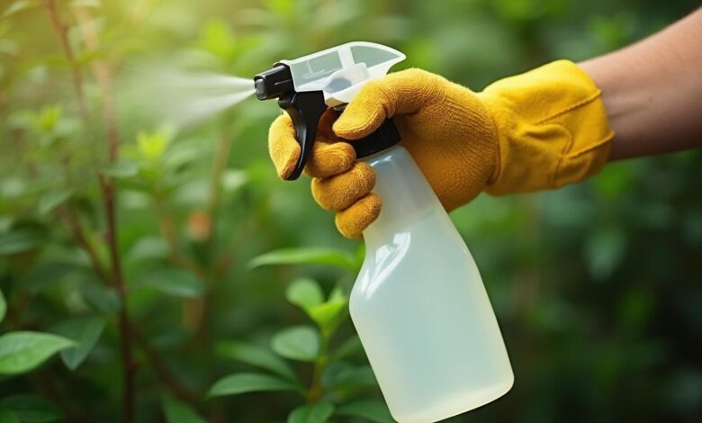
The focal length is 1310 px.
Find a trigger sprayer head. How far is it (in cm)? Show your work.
Pixel: (322, 86)
Edges: (284, 110), (387, 47)
Size in the image = sqrt((387 - 284)**2 + (110 - 47)**2) = 121 px
Actual size ~ 7.0 cm
Depth = focal length * actual size / size in the image = 1310 * 7.0 / 121 = 75.8 cm
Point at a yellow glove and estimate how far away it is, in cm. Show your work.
Pixel: (457, 139)
Edges: (274, 163), (606, 120)
Size in the image = sqrt((606 - 274)**2 + (163 - 120)**2) = 335 px
Actual size ~ 22.1 cm
Depth = focal length * actual size / size in the image = 1310 * 22.1 / 335 = 86.4 cm
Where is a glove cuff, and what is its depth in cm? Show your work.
Pixel: (547, 129)
Edges: (517, 192), (576, 66)
Size in the image = sqrt((576 - 517)**2 + (192 - 66)**2) = 139 px
Actual size ~ 9.5 cm
Depth = focal length * actual size / size in the image = 1310 * 9.5 / 139 = 89.5 cm
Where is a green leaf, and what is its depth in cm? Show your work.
Pixel: (305, 257)
Edges: (248, 262), (353, 257)
Size in the image = sqrt((353 - 248)**2 + (262 - 257)**2) = 105 px
Actual size ~ 7.2 cm
Depth = focal length * actual size / size in the image = 1310 * 7.2 / 105 = 89.8 cm
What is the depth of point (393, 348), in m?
0.78
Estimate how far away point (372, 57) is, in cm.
79.0
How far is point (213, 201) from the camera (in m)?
1.06
